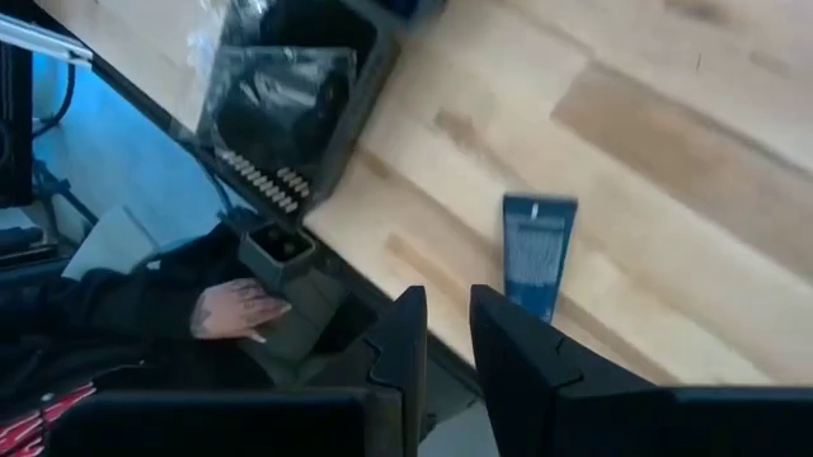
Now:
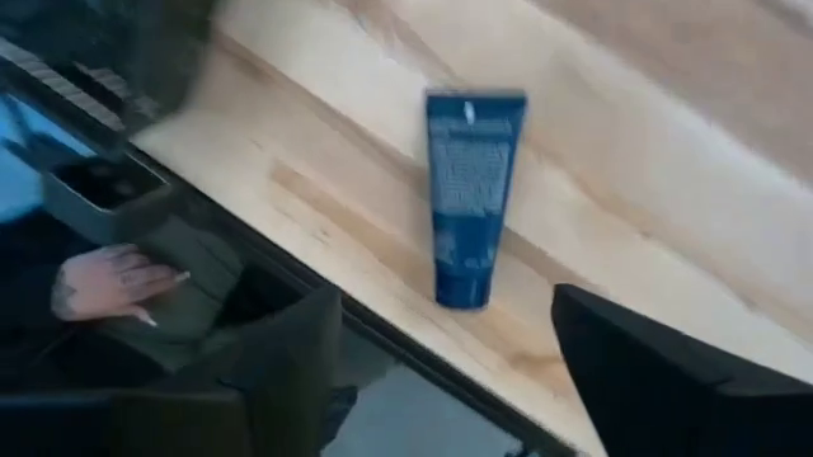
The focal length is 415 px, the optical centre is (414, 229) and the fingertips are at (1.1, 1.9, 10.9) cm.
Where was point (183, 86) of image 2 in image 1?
[335, 183]
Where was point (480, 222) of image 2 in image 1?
[540, 288]
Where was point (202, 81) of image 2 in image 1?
[347, 180]
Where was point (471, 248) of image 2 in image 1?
[532, 307]
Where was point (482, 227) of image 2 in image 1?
[541, 292]
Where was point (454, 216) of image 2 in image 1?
[521, 283]
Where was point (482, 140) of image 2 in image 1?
[543, 230]
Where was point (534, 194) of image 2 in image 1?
[581, 271]
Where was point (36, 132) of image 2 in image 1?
[234, 206]
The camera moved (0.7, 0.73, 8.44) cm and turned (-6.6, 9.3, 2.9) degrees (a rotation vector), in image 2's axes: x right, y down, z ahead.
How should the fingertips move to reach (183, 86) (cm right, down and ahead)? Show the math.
In image 1: (335, 183)
Lens distortion: small
Without the rotation = (335, 183) rotated by (6.6, -9.3, -2.9) degrees = (256, 136)
Disparity in x = 256 - 183 = 73 px
Pixels from centre = 256 - 414 = -158 px
Depth = (focal length * move right - pixels from centre * move ahead) / disparity = (415 * 0.7 - (-158) * 8.44) / 73 = (290.5 - (-1333.52)) / 73 = 1624.02 / 73 = 22.2 cm
Right of the camera ≈ -12.5 cm
Down from the camera ≈ -7.7 cm
From the fingertips = (right, down, depth) - fingertips = (-12.5, -7.7, 22.2) - (1.1, 1.9, 10.9) = (-13.6, -9.6, 11.3) cm
Between the fingers? no
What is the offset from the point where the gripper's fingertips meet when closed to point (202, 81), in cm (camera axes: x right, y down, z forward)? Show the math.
In image 1: (347, 180)
Lens distortion: small
Without the rotation = (347, 180) rotated by (6.6, -9.3, -2.9) degrees = (269, 133)
Disparity in x = 269 - 202 = 67 px
Pixels from centre = 269 - 414 = -145 px
Depth = (focal length * move right - pixels from centre * move ahead) / disparity = (415 * 0.7 - (-145) * 8.44) / 67 = (290.5 - (-1223.8)) / 67 = 1514.3 / 67 = 22.6 cm
Right of the camera = (x - centre x) * depth / focal length = (202 - 414) * 22.6 / 415 = -11.5 cm
Down from the camera = (y - centre y) * depth / focal length = (81 - 229) * 22.6 / 415 = -8.1 cm
From the fingertips = (right, down, depth) - fingertips = (-11.5, -8.1, 22.6) - (1.1, 1.9, 10.9) = (-12.6, -10.0, 11.7) cm
Between the fingers? no
